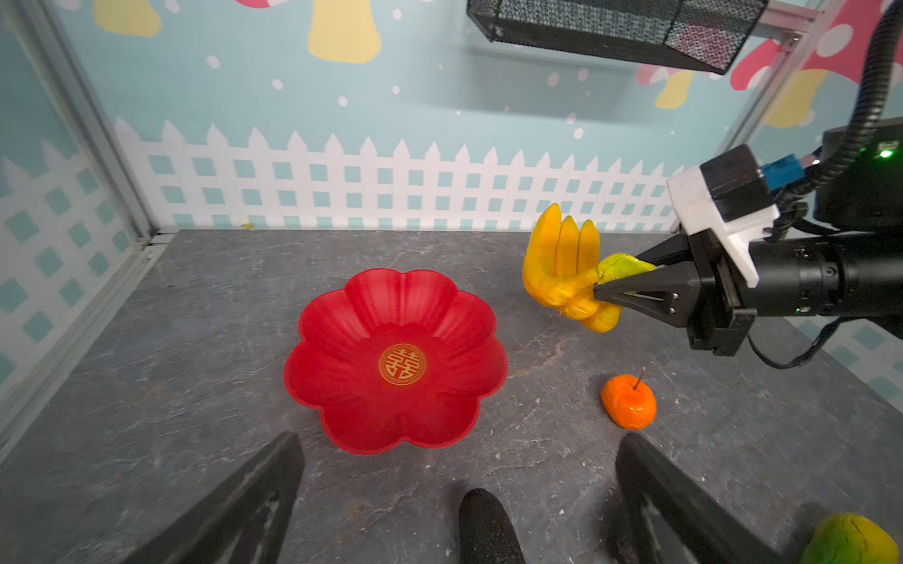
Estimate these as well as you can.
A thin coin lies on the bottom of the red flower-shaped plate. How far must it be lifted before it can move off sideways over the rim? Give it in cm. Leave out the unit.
5
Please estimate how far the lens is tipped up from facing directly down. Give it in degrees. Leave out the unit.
50
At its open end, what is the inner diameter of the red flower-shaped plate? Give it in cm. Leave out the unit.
23
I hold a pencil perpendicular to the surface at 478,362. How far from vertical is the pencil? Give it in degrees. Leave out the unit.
44
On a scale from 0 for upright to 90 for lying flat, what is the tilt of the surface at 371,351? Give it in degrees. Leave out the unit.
87
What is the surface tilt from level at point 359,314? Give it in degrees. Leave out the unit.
43
